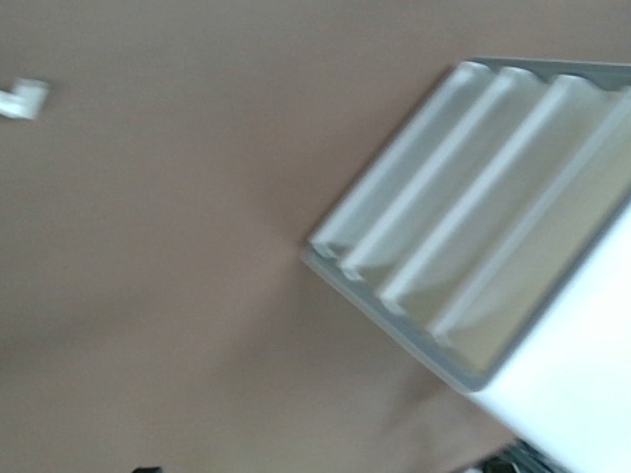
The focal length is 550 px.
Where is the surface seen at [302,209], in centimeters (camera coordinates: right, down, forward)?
(-1.2, -2.6, 56.4)

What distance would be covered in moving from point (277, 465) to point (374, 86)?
1.490 ft

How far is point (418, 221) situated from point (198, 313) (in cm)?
23.4

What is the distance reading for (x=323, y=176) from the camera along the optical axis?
0.56 metres

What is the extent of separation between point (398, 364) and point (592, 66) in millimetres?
412

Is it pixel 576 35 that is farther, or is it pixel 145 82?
pixel 576 35

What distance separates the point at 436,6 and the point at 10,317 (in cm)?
49.2

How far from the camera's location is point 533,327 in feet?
1.13

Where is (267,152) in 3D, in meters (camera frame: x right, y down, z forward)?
(-0.044, -0.079, 0.528)

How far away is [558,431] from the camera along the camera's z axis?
0.38 m

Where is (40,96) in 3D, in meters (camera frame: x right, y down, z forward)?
(-0.204, -0.104, 0.429)

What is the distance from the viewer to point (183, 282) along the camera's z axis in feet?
1.75

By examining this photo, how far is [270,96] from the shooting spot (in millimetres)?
514

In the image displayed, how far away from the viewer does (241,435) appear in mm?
616

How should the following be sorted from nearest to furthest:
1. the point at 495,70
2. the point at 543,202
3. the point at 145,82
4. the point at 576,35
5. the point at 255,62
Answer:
the point at 543,202 < the point at 145,82 < the point at 255,62 < the point at 495,70 < the point at 576,35

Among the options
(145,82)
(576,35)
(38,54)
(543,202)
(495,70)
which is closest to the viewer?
(543,202)

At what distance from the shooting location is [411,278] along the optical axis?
0.46m

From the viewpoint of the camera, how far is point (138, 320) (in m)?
0.53

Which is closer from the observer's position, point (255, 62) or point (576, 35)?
point (255, 62)

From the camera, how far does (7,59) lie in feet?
1.39

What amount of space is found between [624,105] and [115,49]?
397 millimetres

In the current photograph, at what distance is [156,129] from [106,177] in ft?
0.19

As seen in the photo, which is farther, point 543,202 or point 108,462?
point 108,462
